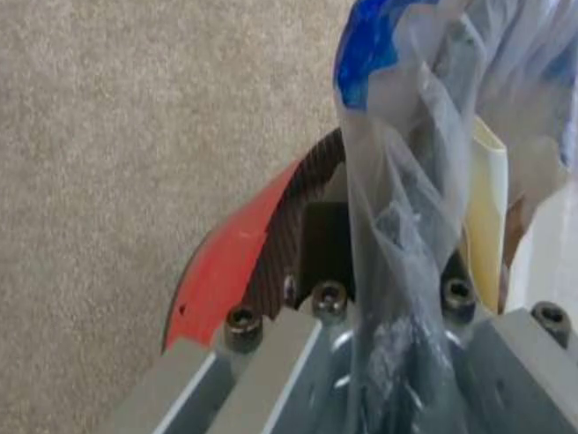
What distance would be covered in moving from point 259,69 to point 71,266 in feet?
0.824

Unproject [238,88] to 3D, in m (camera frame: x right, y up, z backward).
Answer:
(-0.056, 0.109, -0.489)

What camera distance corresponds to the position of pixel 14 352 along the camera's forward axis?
365mm

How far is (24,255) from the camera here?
38.1 cm

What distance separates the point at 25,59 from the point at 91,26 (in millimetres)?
63

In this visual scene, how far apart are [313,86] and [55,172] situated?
0.285 m

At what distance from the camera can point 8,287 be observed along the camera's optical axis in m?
0.373

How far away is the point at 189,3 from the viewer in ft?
1.607

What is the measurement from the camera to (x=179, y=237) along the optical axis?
431mm

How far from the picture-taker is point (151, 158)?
1.432 feet

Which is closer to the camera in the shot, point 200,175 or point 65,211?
point 65,211

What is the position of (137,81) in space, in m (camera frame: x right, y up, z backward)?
(-0.154, 0.104, -0.449)

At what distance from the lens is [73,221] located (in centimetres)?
40.0

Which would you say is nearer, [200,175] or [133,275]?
[133,275]

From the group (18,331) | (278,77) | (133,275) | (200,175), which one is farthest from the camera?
(278,77)

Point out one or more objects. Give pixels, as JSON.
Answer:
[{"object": "red wall", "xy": [225, 270]}, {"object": "plastic bag", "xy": [422, 142]}]

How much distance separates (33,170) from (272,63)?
259 millimetres

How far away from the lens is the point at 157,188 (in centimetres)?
43.2
